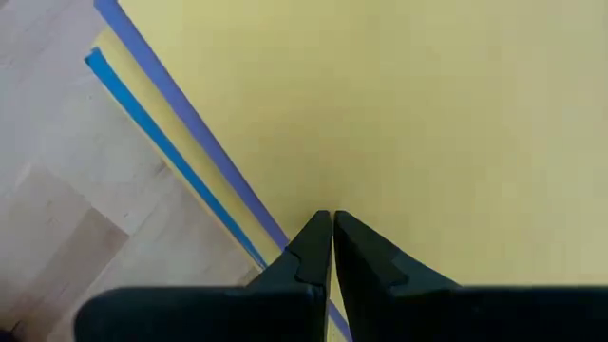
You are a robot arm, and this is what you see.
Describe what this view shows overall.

A flat, pale yellow surface fills most of the view, with purple, yellow and blue layers or strips showing along its slanted left edge. Beneath it is a light wood-patterned surface. The dark tips of a gripper reach in from the bottom, close together near the yellow surface's edge.

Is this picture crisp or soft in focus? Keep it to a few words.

Somewhat soft and blurry

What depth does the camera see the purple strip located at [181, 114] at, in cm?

11.8 cm

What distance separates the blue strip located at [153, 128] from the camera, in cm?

11.9 cm

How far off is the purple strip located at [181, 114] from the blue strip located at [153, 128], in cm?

1.3 cm

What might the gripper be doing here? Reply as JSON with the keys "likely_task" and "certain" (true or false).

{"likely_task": "handling flat, coloured sheets or strips on a wood-patterned surface", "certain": false}

